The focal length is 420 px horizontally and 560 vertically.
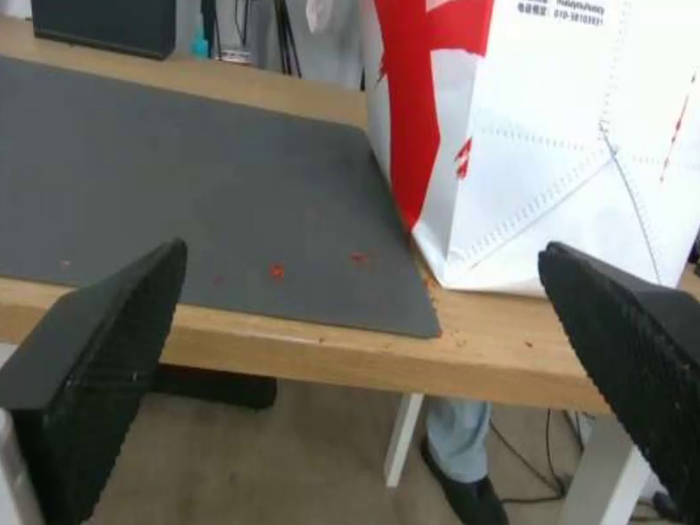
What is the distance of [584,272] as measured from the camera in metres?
0.103

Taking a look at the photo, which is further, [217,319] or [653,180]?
[653,180]

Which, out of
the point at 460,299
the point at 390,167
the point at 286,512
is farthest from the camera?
the point at 286,512

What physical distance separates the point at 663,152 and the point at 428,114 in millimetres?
163

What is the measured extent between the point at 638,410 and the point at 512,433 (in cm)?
154.8

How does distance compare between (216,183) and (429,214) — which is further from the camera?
(216,183)

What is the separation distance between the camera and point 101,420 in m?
0.075

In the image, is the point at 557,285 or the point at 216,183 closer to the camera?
the point at 557,285

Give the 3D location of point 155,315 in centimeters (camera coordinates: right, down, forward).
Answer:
(-4.5, 0.9, 9.7)

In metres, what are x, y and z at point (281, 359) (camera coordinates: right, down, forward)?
(-0.040, 0.042, 0.245)

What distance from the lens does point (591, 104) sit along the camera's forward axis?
0.953 feet

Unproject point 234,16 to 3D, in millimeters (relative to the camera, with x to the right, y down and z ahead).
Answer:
(-498, -797, 1790)

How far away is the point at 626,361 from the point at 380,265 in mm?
236

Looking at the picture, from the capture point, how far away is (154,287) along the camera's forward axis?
0.096 metres

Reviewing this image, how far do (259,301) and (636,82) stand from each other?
270mm

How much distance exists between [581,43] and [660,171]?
0.309 feet

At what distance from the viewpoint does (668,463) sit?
0.082 meters

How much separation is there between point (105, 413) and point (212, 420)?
128.4 cm

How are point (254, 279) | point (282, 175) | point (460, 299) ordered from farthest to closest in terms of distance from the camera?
point (282, 175) > point (460, 299) > point (254, 279)

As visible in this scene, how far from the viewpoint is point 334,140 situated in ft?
1.822

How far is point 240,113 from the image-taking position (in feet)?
1.840

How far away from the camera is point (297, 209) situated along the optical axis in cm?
37.1

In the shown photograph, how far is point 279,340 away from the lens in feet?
0.792
